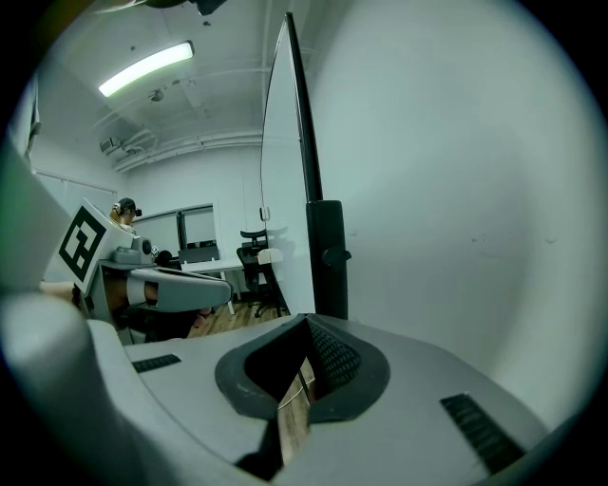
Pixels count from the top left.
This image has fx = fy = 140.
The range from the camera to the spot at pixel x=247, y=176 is 2.5 m.
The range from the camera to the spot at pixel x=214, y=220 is 2.4 m.
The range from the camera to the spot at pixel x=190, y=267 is 2.0 m.
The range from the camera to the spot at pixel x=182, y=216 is 2.3 m.
